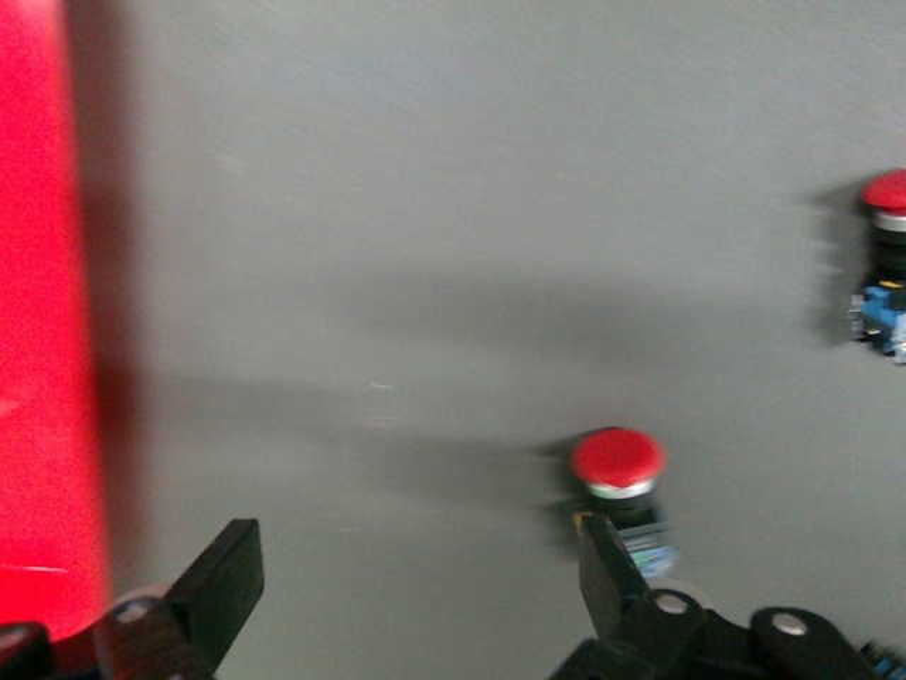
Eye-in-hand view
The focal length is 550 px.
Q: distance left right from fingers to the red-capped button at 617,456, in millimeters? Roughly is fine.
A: right 88 millimeters
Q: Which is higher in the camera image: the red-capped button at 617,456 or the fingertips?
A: the red-capped button at 617,456
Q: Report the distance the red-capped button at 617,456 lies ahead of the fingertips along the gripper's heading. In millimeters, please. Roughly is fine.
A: 101 millimeters
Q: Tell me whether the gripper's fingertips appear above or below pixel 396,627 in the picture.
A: above
